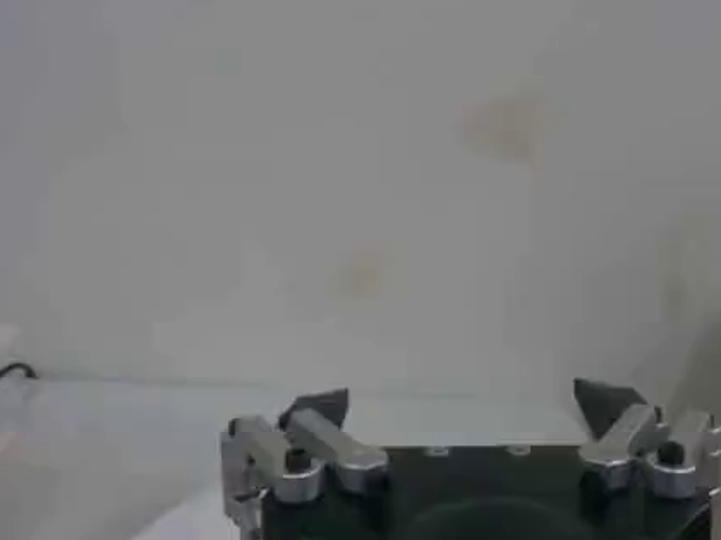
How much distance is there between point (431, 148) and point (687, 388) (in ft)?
1.406

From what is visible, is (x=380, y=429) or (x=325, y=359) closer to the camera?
(x=380, y=429)

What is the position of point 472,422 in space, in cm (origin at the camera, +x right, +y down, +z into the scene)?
(12.5, 16.8, 60.8)

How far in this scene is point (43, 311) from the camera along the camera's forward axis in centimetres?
66.4

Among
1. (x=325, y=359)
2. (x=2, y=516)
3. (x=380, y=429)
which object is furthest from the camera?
(x=325, y=359)

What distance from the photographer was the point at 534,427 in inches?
23.51

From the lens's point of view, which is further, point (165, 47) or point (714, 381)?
point (714, 381)

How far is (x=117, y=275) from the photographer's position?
25.37 inches

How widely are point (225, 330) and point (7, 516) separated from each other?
0.250m

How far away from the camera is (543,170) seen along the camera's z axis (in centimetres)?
57.5

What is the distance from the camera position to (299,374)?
0.663 m

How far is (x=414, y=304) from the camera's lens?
628 millimetres

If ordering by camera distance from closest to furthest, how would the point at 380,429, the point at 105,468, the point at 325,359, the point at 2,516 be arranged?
1. the point at 2,516
2. the point at 105,468
3. the point at 380,429
4. the point at 325,359

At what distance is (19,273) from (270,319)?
0.270 metres

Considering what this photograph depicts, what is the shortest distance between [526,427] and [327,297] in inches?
10.31

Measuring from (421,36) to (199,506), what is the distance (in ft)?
1.507

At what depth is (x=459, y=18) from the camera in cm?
53.7

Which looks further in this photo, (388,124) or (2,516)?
(388,124)

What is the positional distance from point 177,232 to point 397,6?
0.326 meters

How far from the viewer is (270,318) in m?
0.645

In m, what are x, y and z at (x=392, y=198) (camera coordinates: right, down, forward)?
(0.035, -0.076, 0.596)

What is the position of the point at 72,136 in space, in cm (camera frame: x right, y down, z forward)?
(-28.7, -13.5, 60.5)

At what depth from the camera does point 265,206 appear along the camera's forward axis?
0.609m
